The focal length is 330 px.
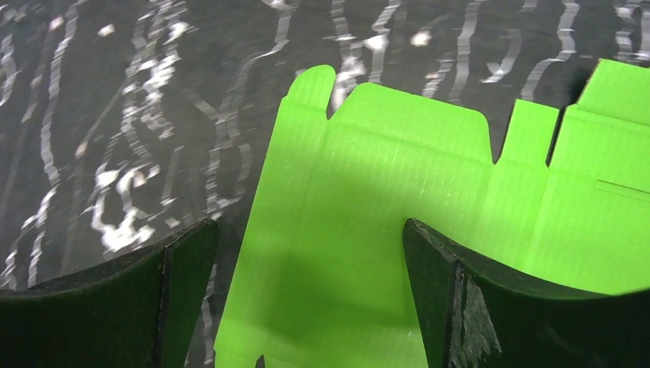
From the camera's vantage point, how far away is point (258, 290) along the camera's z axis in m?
0.16

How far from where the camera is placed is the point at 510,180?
151 mm

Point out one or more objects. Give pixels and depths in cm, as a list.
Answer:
- sheet [398,177]: 15.4 cm

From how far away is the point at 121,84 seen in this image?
0.539ft

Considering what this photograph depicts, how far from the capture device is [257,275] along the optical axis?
158 millimetres

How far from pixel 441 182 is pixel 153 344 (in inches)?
5.00

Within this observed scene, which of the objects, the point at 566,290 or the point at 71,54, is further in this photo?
the point at 71,54

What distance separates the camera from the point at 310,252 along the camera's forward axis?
0.514 ft

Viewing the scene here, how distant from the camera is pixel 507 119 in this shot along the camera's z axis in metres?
0.15

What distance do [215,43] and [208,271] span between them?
4.26 inches

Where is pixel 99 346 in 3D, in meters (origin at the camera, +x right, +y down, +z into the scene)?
(-0.048, 0.034, 0.070)

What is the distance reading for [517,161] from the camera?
0.15 m

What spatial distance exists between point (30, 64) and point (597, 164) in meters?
0.28

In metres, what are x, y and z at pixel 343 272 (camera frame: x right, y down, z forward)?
(0.008, 0.040, 0.155)

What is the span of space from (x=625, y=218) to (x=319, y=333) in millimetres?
148

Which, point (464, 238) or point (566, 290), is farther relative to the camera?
point (464, 238)

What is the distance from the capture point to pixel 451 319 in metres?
0.09
